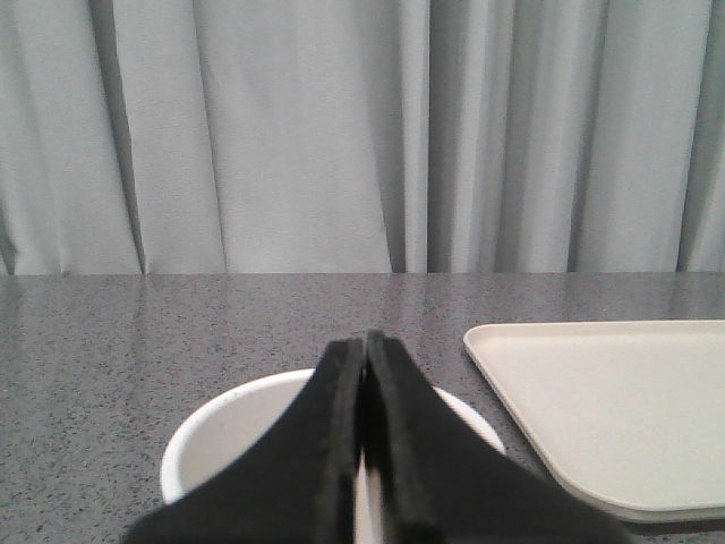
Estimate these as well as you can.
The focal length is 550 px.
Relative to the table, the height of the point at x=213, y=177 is 11 cm.
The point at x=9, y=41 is 24 cm above the table.
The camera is 18 cm above the table.
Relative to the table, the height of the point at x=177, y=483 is 8 cm.
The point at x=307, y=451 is 14 cm above the table.
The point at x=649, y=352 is 0 cm above the table.
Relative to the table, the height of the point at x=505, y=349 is 0 cm.
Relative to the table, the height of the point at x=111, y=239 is 4 cm.
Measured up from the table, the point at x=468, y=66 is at 23 cm.
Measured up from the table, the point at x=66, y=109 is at 18 cm.
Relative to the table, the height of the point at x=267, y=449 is 14 cm.
